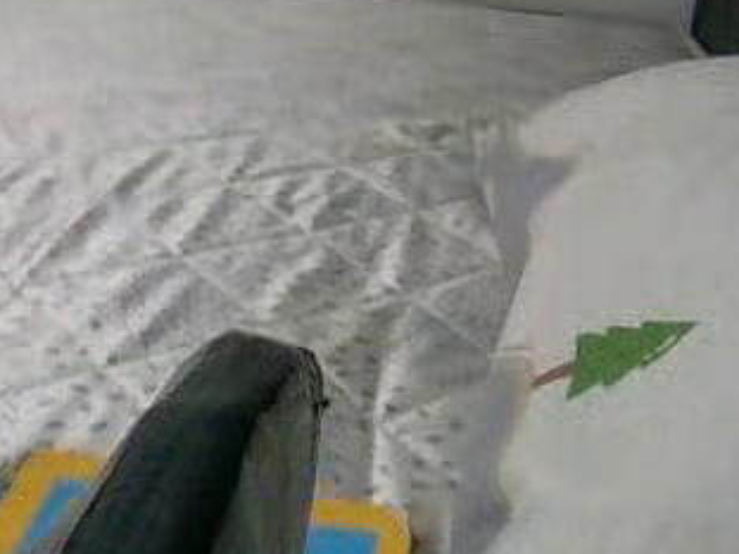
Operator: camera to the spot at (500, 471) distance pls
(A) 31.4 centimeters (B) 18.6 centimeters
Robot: (A)
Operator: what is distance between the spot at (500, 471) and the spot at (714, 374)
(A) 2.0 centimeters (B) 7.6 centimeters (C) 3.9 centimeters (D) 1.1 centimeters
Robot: (B)
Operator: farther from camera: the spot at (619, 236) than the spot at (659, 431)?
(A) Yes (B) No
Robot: (A)
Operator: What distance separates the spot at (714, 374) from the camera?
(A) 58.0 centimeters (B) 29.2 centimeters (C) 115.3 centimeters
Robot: (B)
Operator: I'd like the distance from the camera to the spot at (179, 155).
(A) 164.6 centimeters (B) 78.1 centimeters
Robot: (B)
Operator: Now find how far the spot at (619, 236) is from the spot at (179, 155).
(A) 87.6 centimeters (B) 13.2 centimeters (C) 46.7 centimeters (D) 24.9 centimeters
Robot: (C)
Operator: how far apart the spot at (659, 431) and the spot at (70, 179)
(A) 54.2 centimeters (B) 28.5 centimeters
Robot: (A)
